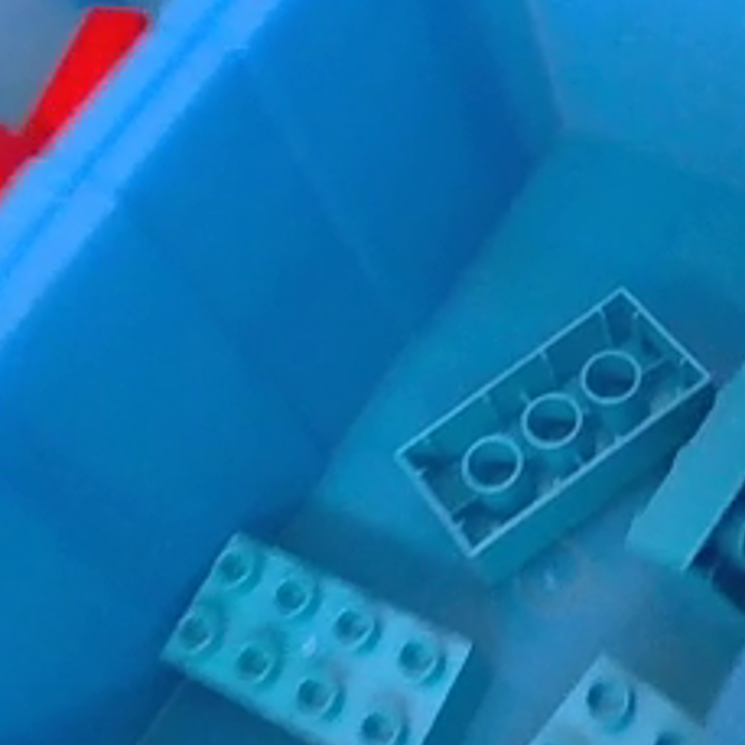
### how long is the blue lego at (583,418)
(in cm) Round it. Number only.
6

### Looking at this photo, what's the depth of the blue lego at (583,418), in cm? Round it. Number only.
28

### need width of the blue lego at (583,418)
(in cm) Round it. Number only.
4

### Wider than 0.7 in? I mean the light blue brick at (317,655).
yes

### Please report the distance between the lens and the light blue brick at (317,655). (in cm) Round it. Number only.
27

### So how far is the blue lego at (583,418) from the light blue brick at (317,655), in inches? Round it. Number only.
3

